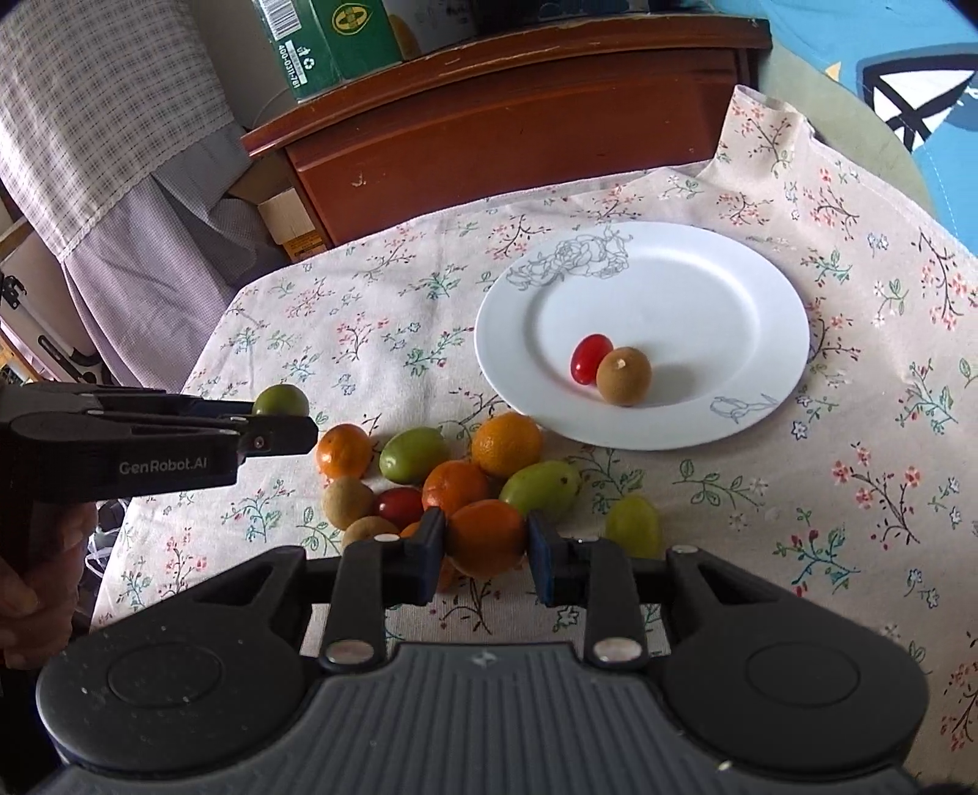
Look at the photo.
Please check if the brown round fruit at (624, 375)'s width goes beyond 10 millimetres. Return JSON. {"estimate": true}
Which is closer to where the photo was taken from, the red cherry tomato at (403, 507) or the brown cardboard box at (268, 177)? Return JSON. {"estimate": "red cherry tomato"}
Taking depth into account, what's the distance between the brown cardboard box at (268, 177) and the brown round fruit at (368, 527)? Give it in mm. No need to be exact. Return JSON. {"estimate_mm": 641}
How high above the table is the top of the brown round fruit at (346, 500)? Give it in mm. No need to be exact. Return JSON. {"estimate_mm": 27}
